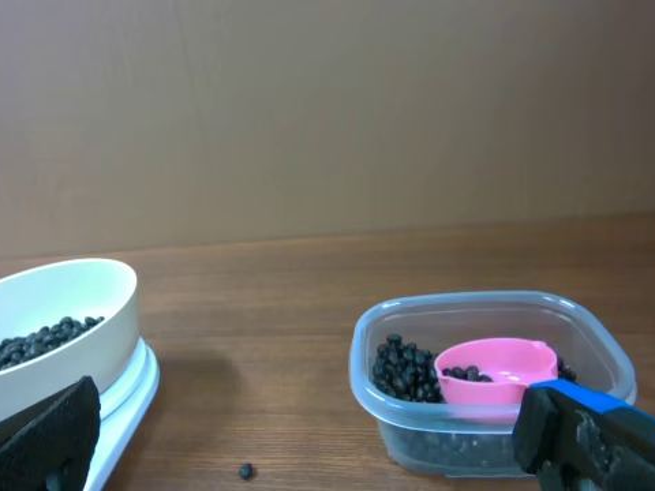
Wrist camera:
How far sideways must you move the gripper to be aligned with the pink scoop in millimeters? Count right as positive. 138
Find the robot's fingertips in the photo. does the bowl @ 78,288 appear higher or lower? higher
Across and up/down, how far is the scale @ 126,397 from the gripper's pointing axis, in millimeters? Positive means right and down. -147, 177
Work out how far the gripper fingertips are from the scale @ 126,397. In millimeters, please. 296
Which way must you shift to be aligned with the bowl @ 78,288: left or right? left
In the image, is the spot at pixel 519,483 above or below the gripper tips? below
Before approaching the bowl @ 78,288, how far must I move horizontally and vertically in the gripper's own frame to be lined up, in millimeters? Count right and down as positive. -222, 136
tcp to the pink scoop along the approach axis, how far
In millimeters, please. 172
